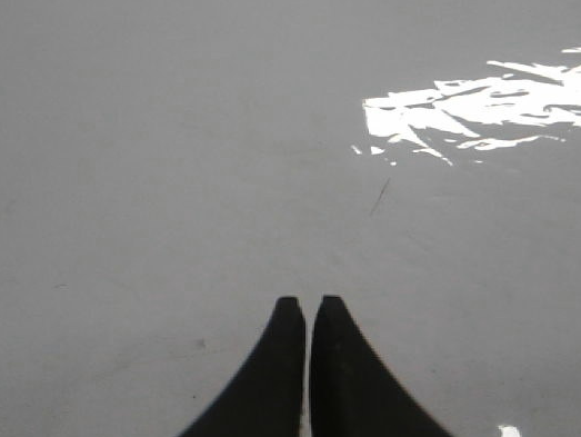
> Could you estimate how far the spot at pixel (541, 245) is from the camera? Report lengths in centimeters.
19.8 cm
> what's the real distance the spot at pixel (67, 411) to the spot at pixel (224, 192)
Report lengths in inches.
3.7 in
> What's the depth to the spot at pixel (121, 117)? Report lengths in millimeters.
239 mm
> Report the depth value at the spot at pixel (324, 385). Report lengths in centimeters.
8.9 cm
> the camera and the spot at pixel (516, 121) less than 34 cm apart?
yes
